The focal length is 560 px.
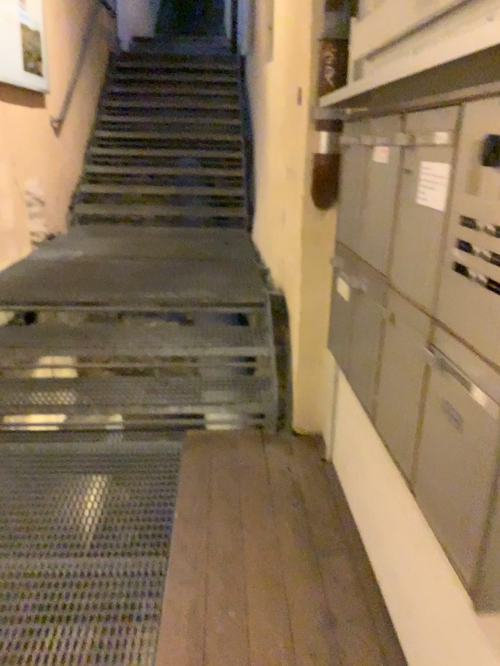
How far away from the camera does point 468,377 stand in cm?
93

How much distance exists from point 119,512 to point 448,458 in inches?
55.1

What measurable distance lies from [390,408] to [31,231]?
11.5 feet

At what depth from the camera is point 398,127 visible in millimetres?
1307

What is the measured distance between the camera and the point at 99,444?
2.46m

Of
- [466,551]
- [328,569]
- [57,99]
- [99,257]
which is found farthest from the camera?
[57,99]

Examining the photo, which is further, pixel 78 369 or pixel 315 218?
pixel 78 369

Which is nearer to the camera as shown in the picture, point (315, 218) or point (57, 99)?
point (315, 218)

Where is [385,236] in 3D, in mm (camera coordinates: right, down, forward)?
(343, -224, 1402)

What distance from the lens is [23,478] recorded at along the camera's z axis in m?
2.22

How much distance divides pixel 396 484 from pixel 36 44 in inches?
160

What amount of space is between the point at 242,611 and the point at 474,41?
151cm

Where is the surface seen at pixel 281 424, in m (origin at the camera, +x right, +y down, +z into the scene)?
(0.15, 0.47, 2.64)

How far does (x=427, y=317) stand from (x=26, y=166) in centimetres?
369

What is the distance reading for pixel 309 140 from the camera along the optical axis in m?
2.14

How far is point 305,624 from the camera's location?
1570 millimetres

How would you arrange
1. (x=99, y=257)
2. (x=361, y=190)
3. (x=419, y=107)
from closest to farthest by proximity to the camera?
(x=419, y=107), (x=361, y=190), (x=99, y=257)

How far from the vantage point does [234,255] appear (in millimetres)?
4160

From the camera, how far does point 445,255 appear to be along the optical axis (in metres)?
1.02

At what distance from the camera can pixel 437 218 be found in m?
1.05

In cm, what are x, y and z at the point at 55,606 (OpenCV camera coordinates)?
(-57, 82, 162)

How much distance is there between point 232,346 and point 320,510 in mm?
1027
